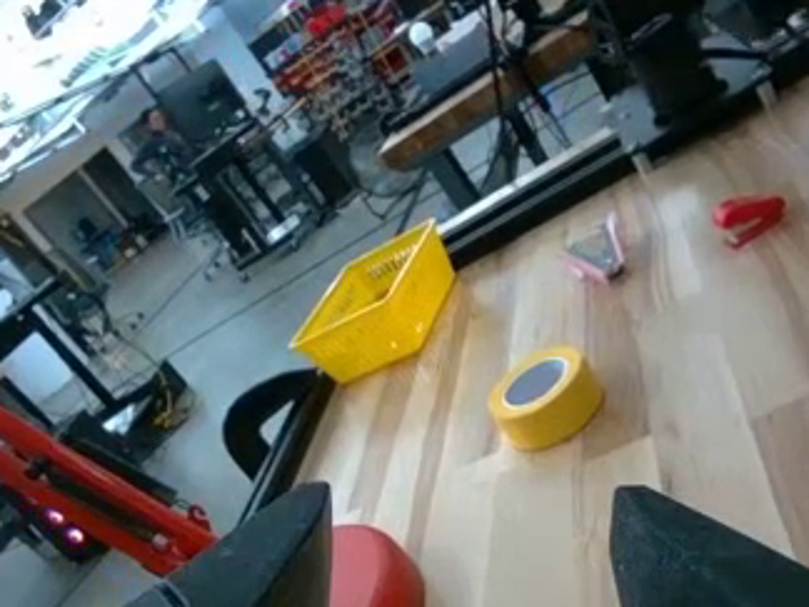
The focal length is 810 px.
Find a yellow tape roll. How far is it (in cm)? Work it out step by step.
Location: (548, 395)
Opposite edges: (500, 429), (589, 369)
Span in the image = √((589 − 500)² + (429 − 369)²) = 107 px
True span ≈ 5.8 cm
Depth = focal length × true span / span in the image = 810 × 5.8 / 107 = 43.9 cm
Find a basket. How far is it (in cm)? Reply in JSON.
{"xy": [365, 330], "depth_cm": 67.0}
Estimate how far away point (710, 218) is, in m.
0.541
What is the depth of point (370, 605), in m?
0.378
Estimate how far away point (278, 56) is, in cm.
472.5
